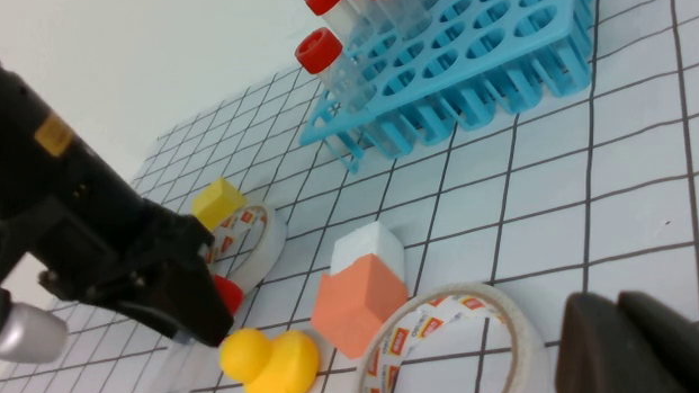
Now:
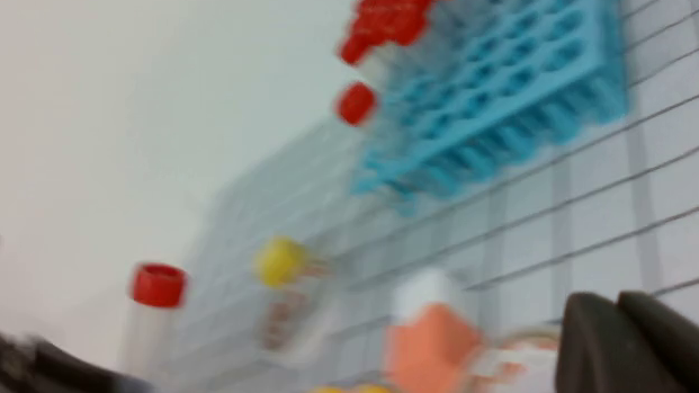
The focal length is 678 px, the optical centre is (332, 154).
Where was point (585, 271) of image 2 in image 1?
[526, 238]
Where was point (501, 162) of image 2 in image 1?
[456, 125]
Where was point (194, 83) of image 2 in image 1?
[153, 17]
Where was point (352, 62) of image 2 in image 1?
[320, 11]
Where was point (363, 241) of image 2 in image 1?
[307, 193]
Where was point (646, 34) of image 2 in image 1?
[618, 10]
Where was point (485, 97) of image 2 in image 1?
[450, 57]
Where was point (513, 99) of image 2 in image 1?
[479, 61]
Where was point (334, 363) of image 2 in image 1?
[263, 309]
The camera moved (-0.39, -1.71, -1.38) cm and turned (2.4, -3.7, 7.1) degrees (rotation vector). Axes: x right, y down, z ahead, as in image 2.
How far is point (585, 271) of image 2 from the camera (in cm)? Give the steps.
Match in image 1: (526, 238)
Lens distortion: small
Without the rotation = (526, 238) rotated by (-2.4, 3.7, -7.1) degrees = (586, 241)
Shift in y = 241 - 271 = -30 px
Pixels from centre = 241 - 154 = 87 px
Depth = (focal length · move down - pixels from centre · move ahead) / shift = (678 · (-1.71) - 87 · (-1.38)) / (-30) = (-1159.38 - (-120.06)) / (-30) = -1039.32 / (-30) = 34.6 cm
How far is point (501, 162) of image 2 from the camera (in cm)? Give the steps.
Match in image 1: (456, 125)
Lens distortion: small
Without the rotation = (456, 125) rotated by (-2.4, 3.7, -7.1) degrees = (499, 135)
Shift in y = 135 - 162 = -27 px
Pixels from centre = 135 - 154 = -19 px
Depth = (focal length · move down - pixels from centre · move ahead) / shift = (678 · (-1.71) - (-19) · (-1.38)) / (-27) = (-1159.38 - 26.22) / (-27) = -1185.6 / (-27) = 43.9 cm
